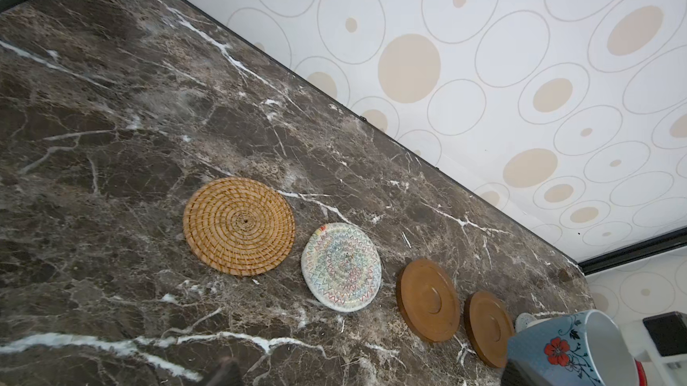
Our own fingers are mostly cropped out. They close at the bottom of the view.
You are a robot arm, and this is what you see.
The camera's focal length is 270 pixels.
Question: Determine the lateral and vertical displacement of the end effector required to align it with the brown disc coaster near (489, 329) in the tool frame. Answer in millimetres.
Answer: 187 mm right, 234 mm down

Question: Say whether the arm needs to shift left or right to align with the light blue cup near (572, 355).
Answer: right

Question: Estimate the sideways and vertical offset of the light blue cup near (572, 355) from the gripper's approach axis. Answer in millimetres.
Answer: 200 mm right, 136 mm down

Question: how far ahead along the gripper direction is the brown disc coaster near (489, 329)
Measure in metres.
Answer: 0.242 m

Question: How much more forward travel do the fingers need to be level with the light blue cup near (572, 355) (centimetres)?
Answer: 11.7 cm

